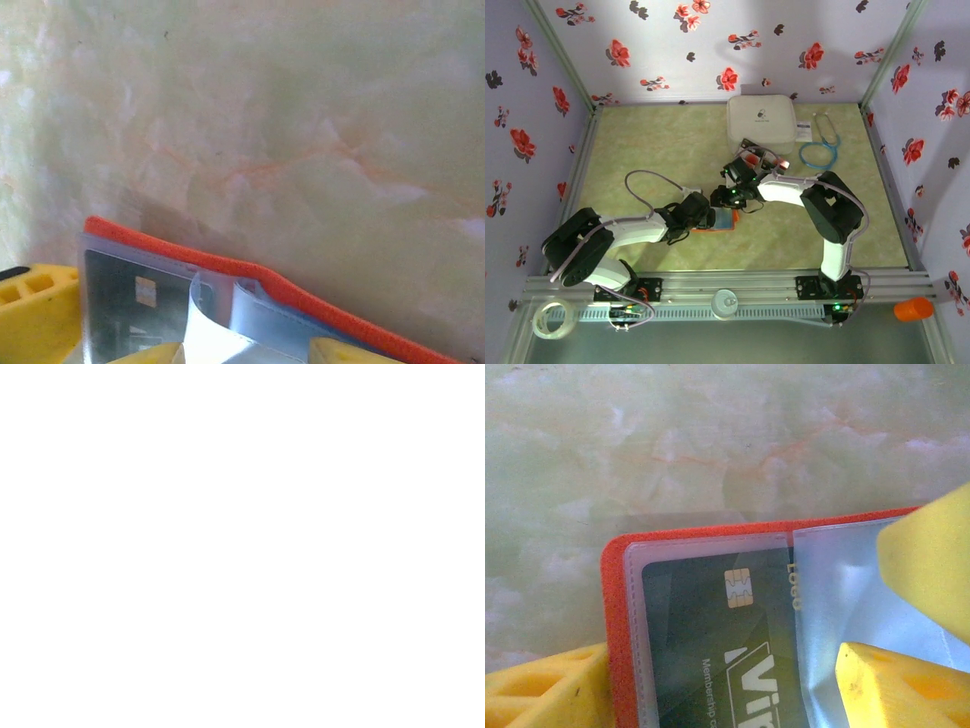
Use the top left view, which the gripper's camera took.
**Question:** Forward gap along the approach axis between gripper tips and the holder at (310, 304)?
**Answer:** Around 1.4 cm to go.

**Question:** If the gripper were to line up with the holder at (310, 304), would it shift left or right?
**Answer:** I'm going with right.

